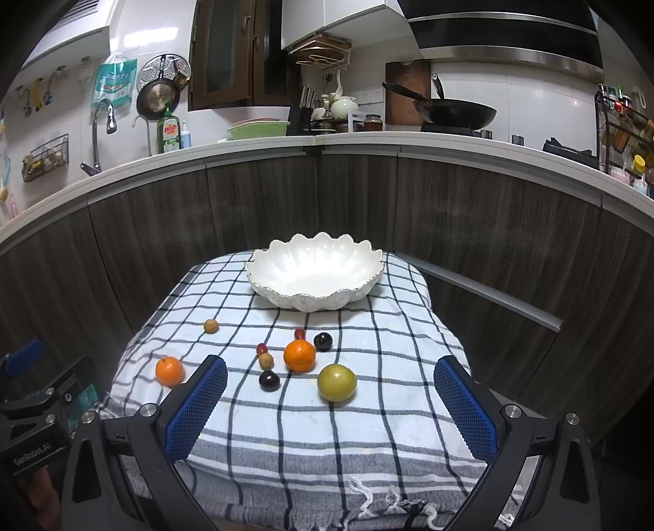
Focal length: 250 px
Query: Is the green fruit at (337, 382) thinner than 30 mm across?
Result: no
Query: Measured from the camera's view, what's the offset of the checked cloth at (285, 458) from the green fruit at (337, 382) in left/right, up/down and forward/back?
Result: left by 57 mm, down by 75 mm and back by 54 mm
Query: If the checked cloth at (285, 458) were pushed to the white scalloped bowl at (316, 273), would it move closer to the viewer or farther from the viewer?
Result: farther
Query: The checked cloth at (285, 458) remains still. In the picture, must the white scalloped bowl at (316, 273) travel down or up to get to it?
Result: down
